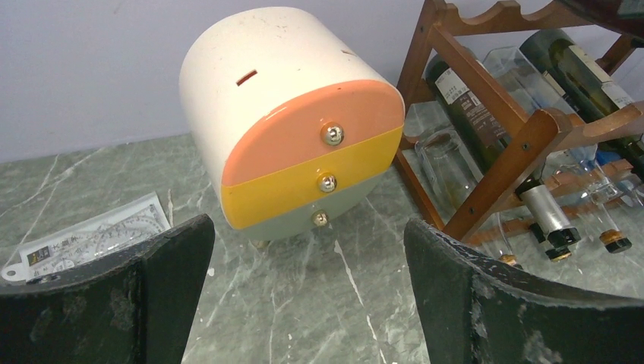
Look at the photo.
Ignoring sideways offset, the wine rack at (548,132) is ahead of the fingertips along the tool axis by 0.127 m.
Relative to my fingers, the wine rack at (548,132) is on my right.
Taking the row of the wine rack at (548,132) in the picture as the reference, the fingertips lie below it.
